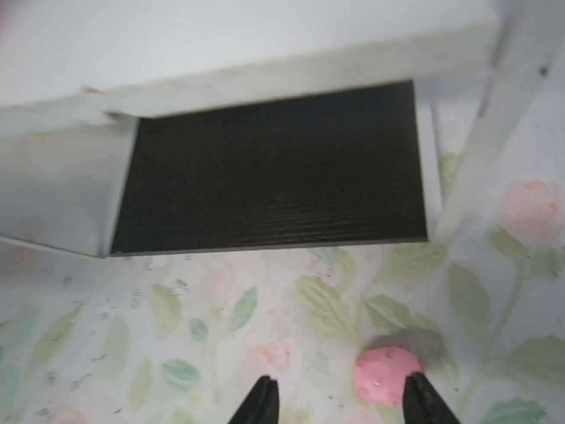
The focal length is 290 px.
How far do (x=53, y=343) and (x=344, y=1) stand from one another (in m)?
0.350

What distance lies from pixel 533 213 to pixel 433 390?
180 mm

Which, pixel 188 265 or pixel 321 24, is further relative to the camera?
pixel 188 265

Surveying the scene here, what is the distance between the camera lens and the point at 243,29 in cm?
7.6

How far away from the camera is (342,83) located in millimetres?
70

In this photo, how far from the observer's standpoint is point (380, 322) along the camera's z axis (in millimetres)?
201

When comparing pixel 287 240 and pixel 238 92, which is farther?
pixel 287 240

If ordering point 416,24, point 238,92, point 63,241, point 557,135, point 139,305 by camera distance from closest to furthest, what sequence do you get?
1. point 416,24
2. point 238,92
3. point 557,135
4. point 139,305
5. point 63,241

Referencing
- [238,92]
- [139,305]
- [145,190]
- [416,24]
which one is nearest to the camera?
[416,24]

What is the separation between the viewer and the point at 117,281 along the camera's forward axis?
296 millimetres

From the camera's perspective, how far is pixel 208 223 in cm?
26.8

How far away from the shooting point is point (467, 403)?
0.548ft

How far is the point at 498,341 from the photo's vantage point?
0.170m

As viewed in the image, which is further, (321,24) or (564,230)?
(564,230)

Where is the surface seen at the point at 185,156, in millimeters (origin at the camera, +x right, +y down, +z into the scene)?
(-90, -49, 303)

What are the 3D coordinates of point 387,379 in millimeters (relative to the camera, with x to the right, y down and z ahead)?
(63, 94, 165)

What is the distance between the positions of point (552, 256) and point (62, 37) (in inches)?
10.71

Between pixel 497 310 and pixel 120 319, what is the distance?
303mm

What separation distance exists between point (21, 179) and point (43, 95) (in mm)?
367

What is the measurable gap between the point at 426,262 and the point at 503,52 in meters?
0.173

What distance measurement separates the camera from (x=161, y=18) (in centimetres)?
8.8

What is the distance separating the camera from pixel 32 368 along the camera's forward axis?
29.6 centimetres

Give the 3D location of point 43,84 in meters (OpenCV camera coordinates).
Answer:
(-0.067, -0.034, 0.098)
